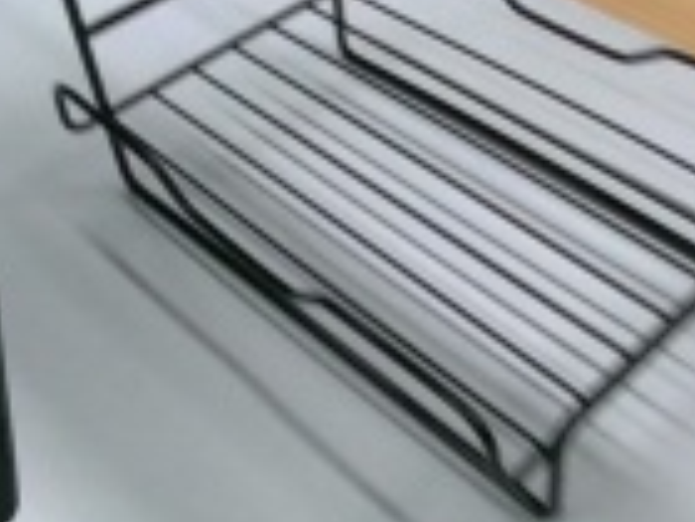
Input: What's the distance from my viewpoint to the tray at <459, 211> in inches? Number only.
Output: 14.4
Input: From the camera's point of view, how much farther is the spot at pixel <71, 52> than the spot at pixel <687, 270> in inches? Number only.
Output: 4.6
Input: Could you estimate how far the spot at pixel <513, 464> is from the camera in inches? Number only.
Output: 11.6
